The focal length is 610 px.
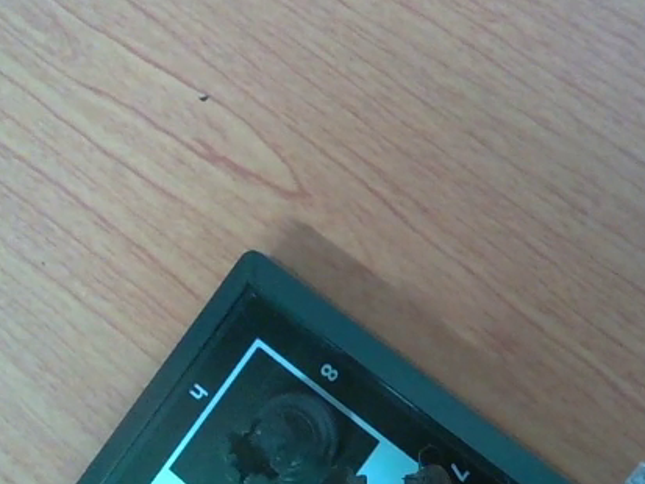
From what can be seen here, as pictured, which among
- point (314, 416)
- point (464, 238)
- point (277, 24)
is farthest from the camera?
point (277, 24)

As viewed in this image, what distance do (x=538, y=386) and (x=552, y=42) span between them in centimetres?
7.9

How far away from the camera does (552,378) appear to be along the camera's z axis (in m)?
0.126

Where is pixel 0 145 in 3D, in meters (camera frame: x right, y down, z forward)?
(-0.085, -0.025, 0.172)

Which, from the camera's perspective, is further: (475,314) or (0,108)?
(0,108)

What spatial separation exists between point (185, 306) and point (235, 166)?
0.036 m

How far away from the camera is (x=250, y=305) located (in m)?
0.128

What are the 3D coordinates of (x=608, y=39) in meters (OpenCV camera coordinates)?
(0.065, -0.046, 0.137)

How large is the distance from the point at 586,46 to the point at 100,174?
0.122 m

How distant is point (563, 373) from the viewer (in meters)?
0.126

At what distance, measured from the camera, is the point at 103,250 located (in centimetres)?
15.8

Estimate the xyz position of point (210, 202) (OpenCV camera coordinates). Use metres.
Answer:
(-0.027, -0.009, 0.154)

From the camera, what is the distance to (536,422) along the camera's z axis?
0.125 m

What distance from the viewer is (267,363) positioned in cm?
12.5

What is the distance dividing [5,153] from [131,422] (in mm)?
85

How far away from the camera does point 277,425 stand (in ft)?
0.394

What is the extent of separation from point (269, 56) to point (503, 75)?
0.058 m

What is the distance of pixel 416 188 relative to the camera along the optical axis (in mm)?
142

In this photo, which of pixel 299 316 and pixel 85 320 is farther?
pixel 85 320

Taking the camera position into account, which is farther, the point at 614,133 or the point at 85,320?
the point at 85,320

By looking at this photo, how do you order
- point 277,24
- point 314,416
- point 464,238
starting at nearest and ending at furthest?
point 314,416 → point 464,238 → point 277,24

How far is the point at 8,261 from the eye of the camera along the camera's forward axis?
16.4 cm
